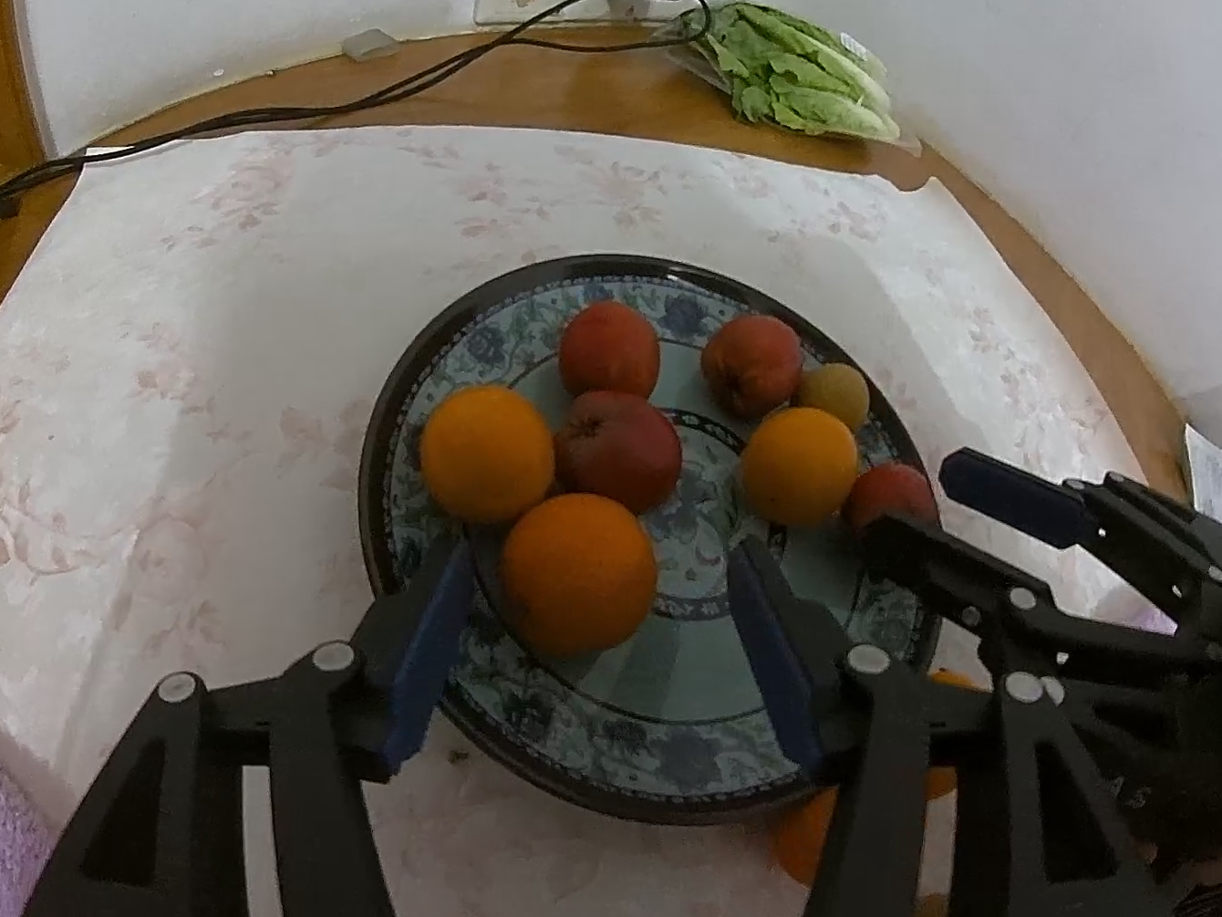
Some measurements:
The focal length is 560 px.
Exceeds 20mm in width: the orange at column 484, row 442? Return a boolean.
True
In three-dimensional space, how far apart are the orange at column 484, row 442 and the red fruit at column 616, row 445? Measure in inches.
1.2
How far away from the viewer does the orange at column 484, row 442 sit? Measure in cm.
12.0
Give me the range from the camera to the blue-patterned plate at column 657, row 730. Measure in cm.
11.7
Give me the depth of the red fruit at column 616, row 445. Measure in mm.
130
